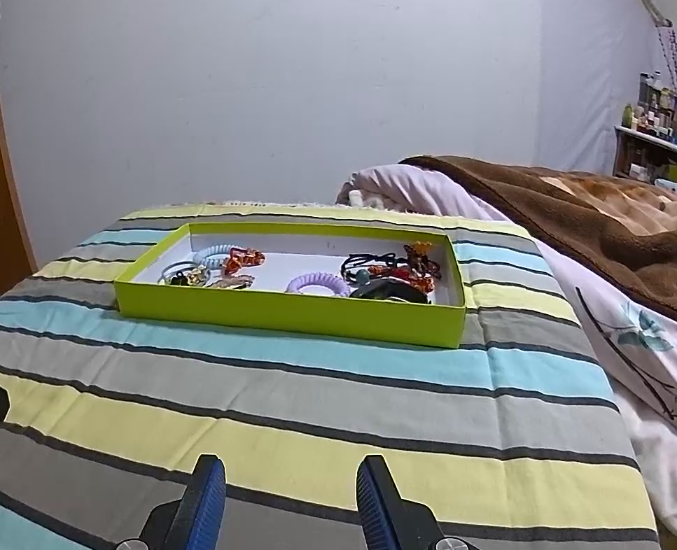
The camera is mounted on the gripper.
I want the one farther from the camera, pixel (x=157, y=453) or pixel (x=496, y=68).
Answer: Pixel (x=496, y=68) is more distant.
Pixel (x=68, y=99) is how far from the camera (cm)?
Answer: It's about 112.2 cm away.
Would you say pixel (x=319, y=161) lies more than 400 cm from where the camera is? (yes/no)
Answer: No.
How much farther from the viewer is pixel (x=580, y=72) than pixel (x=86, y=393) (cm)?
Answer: Roughly 151.2 cm farther from the camera.
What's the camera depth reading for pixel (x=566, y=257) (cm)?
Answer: The depth is 58.6 cm.
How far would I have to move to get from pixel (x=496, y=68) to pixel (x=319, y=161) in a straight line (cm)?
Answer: Roughly 89.2 cm in a straight line.
